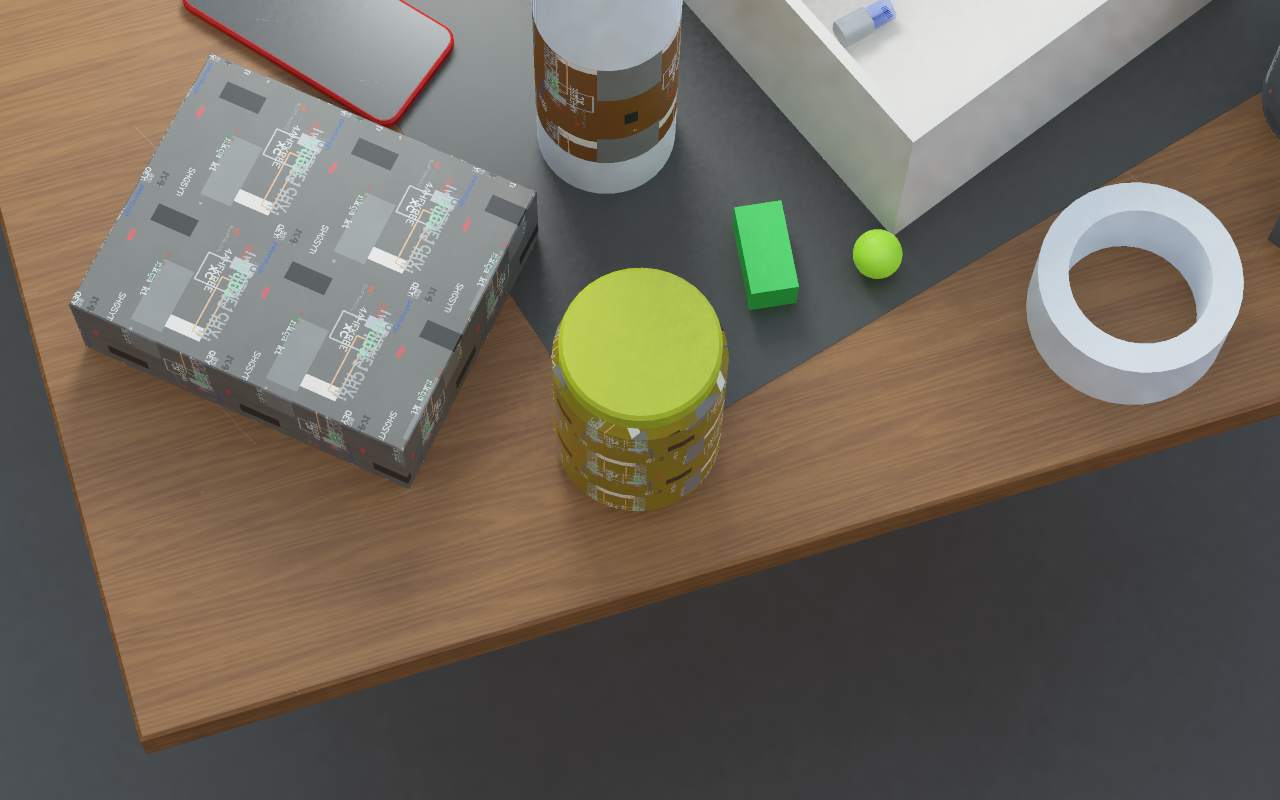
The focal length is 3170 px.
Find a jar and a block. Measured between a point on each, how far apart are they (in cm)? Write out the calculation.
Jar: at (639, 389), depth ≈ 154.3 cm
Block: at (765, 255), depth ≈ 169.2 cm
Gap in the image plane ≈ 9.9 cm
Depth gap = 169.2 − 154.3 = 14.9 cm
Straight-line distance = √(gap in the image plane² + depth gap²) = √(9.9² + 14.9²) = 17.9 cm
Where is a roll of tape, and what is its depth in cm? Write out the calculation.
Position in the image: (1156, 232)
Edge pixels: (1082, 392), (1182, 193)
Size in pixels = √((1182 − 1082)² + (392 − 193)²) = 223 px
Actual size ≈ 11.8 cm
Depth = focal length × actual size ÷ size in pixels = 3170 × 11.8 ÷ 223 = 167.7 cm
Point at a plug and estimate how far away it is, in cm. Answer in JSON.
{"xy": [863, 22], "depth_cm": 174.7}
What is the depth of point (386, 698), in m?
2.296
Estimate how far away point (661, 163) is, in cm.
172.7
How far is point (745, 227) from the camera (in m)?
1.697
